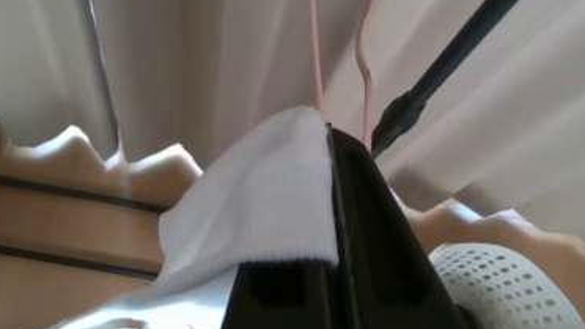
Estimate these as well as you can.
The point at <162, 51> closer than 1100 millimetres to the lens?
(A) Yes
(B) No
(A)
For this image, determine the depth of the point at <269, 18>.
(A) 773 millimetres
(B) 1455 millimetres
(A)
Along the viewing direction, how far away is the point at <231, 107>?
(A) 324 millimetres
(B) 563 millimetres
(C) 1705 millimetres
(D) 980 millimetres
(D)
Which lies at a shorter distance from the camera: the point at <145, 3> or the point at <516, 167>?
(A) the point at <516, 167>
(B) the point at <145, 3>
(B)
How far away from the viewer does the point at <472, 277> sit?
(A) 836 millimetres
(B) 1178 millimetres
(B)
